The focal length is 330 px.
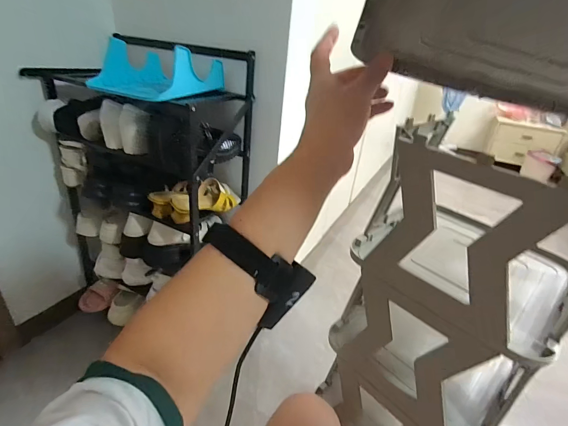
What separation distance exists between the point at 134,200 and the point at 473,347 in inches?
32.61

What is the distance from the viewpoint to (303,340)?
3.571 feet

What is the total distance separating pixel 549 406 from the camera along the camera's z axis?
112.9cm

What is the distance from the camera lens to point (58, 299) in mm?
1065

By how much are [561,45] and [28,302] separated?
4.199 ft

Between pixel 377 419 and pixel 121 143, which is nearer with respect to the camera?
pixel 377 419

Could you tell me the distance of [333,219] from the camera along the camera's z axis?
1.543 metres

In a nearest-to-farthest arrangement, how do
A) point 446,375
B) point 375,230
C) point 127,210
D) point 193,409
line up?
point 193,409 < point 446,375 < point 375,230 < point 127,210

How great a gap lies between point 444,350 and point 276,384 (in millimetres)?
737

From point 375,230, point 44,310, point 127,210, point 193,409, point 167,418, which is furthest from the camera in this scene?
point 44,310

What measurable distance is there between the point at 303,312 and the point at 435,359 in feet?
2.687

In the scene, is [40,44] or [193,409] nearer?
[193,409]

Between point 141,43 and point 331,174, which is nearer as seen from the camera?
point 331,174

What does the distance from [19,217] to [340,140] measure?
102.7 centimetres

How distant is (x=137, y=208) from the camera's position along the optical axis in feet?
2.896

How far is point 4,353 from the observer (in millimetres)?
942

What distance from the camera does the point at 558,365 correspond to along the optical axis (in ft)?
3.833

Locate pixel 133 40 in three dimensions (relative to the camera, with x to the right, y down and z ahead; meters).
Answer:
(-0.390, -0.449, 0.846)

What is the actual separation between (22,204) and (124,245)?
315 millimetres

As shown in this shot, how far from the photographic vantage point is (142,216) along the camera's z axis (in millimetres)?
898

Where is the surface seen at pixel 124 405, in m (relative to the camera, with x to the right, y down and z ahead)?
(-0.095, 0.115, 0.195)

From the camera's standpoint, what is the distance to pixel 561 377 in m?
1.148

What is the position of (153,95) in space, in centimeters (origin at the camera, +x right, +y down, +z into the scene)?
(-27.8, -25.1, 69.2)
